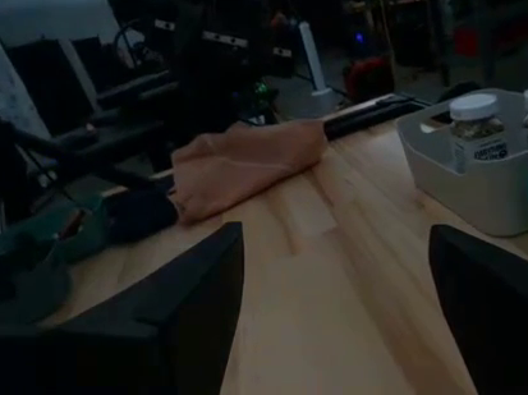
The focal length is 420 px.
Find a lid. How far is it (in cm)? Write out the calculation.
Pixel: (476, 106)
Edge pixels: (450, 112), (496, 103)
Apparent size = √((496 - 450)² + (112 - 103)²) = 47 px
Actual size ≈ 4.3 cm
Distance = focal length × actual size / apparent size = 420 × 4.3 / 47 = 38.4 cm
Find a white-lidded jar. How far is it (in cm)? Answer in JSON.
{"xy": [478, 132], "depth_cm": 40.0}
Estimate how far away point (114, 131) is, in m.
1.15
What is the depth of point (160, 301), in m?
0.07
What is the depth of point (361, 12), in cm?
362.8
